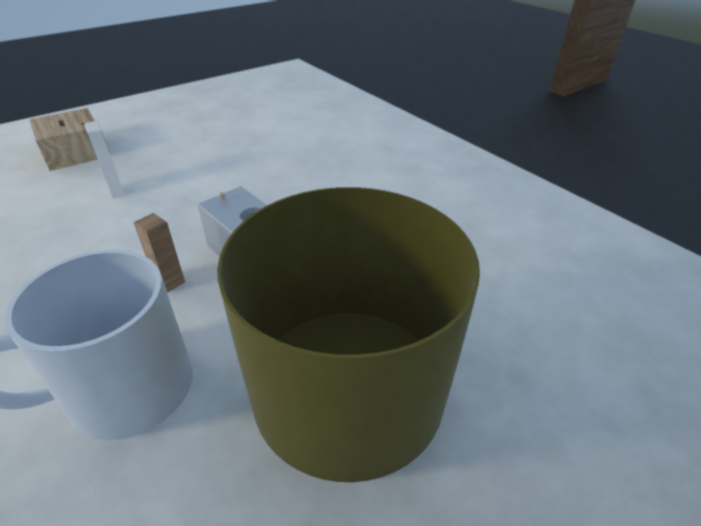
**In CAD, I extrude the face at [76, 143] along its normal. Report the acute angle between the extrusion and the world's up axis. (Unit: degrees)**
90

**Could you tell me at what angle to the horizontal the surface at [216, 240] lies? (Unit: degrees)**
90

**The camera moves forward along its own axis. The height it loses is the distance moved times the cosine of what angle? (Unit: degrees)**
49

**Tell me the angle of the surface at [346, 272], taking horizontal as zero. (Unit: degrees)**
89

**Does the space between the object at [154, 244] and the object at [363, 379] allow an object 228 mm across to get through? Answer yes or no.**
No

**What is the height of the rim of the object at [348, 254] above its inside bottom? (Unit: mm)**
114

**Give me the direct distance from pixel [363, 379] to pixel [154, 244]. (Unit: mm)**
233

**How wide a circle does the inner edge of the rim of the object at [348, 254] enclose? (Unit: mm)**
133

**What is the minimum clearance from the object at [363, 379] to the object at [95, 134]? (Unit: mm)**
277

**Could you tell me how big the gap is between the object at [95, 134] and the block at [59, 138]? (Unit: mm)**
77

